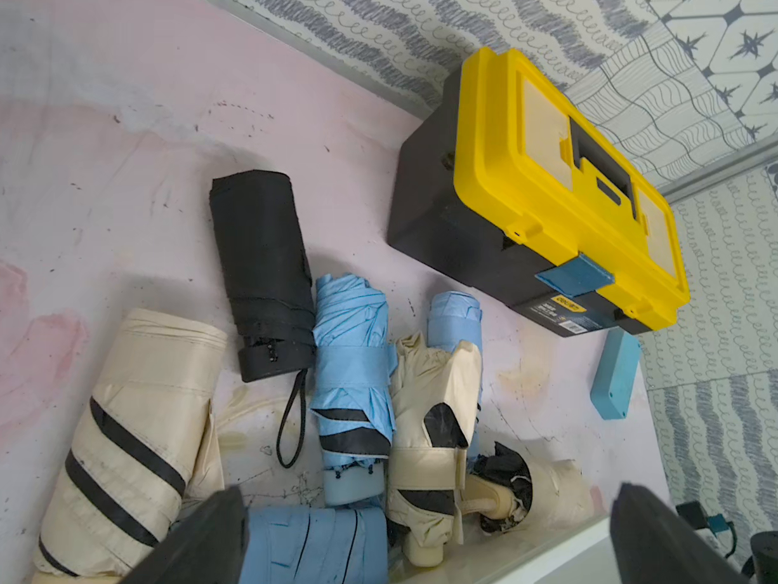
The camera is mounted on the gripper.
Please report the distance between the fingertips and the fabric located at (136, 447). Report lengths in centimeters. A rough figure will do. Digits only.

23

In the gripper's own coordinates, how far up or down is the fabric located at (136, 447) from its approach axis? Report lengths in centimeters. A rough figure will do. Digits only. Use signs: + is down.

11

